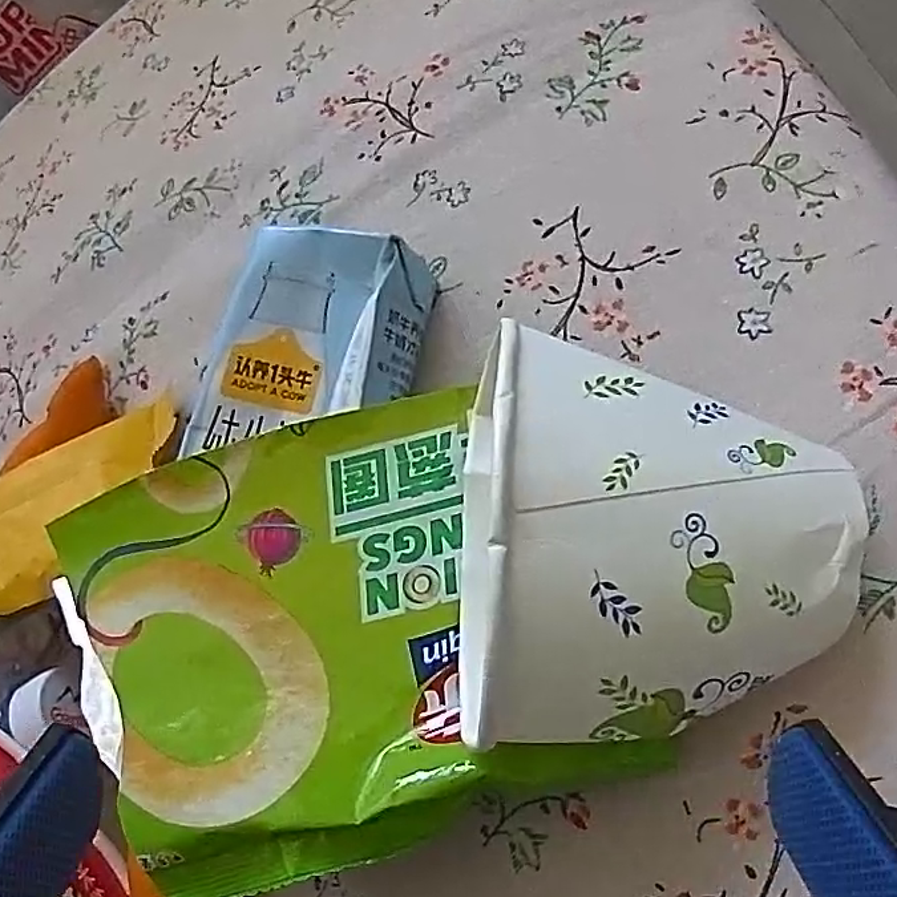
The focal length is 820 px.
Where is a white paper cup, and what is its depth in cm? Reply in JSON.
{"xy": [657, 553], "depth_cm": 15.0}
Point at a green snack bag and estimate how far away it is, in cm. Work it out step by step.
Location: (266, 589)
Endpoints: (282, 428), (416, 842)
Apparent size = sqrt((416 - 282)^2 + (842 - 428)^2) = 435 px
True size ≈ 10.2 cm
Depth = focal length * true size / apparent size = 820 * 10.2 / 435 = 19.2 cm
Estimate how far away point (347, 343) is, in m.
0.229
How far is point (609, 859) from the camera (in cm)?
18.6
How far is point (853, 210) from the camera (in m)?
0.196
